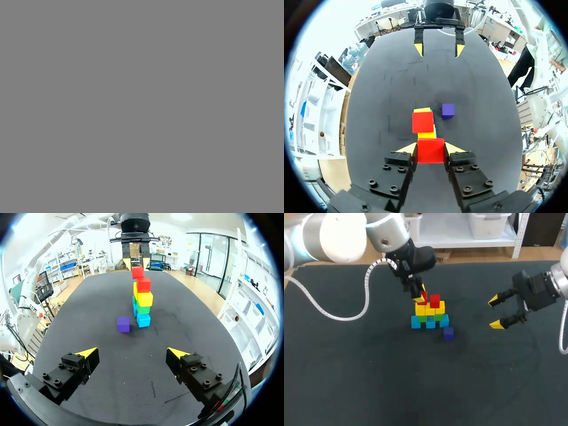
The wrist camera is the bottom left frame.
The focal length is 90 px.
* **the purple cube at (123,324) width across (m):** 0.030
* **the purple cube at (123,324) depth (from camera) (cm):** 22.5
